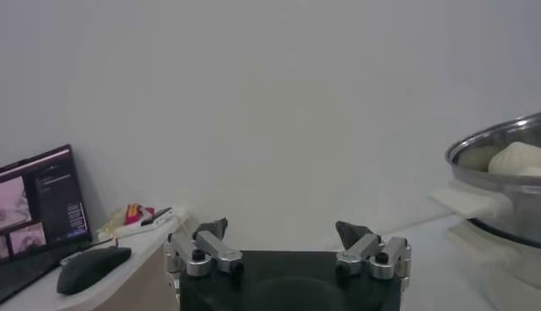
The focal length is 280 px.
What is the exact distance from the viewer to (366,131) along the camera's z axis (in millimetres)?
633

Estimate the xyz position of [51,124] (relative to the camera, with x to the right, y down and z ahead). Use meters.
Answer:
(-0.564, -0.082, 0.706)

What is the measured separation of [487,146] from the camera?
422 millimetres

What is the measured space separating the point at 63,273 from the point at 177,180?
30.8 cm

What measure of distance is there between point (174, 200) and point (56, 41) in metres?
0.482

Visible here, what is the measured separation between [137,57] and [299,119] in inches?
16.25

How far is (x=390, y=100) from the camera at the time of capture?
0.618 m

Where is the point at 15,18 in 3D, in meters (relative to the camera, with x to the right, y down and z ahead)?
(-0.623, -0.336, 0.672)

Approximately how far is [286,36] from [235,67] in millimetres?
134

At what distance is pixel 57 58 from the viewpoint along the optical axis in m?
0.678

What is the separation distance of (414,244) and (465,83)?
0.364 metres

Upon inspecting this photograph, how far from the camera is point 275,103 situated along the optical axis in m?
0.642

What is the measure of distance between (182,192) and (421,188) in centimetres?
57.3

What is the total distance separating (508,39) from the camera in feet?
1.884

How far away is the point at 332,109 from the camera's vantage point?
63.2cm

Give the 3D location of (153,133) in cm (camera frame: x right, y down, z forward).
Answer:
(-29.1, -5.6, 68.1)

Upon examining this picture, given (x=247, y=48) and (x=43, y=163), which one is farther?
(x=43, y=163)

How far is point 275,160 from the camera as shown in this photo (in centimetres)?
66.1

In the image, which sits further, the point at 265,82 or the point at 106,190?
the point at 106,190

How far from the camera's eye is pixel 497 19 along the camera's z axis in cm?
57.0

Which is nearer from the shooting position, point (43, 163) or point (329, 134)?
point (329, 134)
